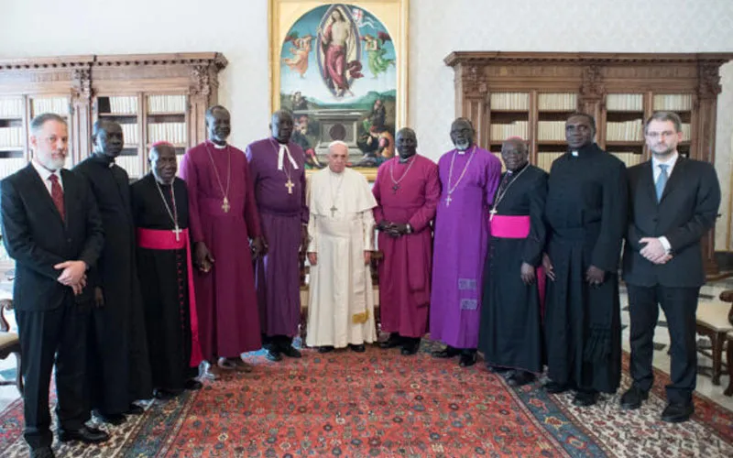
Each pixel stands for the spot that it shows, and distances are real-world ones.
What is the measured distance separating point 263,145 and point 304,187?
50 cm

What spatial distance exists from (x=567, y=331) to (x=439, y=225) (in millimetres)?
1325

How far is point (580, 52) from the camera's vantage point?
7.23 metres

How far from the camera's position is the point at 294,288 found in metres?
4.28

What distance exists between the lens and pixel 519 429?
3006 mm

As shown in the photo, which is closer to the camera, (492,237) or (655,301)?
(655,301)

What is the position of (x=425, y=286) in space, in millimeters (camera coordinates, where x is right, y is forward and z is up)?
(500, 4398, -484)

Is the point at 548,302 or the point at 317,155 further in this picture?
the point at 317,155

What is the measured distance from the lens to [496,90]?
731 centimetres

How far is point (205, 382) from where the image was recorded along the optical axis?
375 centimetres

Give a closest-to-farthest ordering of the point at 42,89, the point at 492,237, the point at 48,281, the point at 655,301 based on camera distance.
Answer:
the point at 48,281 → the point at 655,301 → the point at 492,237 → the point at 42,89

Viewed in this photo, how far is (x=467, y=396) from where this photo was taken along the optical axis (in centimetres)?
348

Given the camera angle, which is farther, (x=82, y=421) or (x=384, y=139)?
(x=384, y=139)

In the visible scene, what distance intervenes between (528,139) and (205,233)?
5.22 m

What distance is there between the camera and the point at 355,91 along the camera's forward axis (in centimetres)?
766

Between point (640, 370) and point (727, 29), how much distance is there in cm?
699

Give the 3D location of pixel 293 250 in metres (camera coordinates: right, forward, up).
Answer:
(-0.60, 4.27, -0.18)

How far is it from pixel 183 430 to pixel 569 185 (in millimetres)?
2793

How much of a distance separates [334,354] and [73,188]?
2.44m

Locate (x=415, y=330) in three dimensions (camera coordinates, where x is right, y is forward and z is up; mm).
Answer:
(414, 4395, -855)

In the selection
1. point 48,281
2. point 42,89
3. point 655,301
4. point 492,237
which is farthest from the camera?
point 42,89

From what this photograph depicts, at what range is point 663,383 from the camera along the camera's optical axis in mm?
3754

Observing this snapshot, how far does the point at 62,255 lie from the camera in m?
2.61
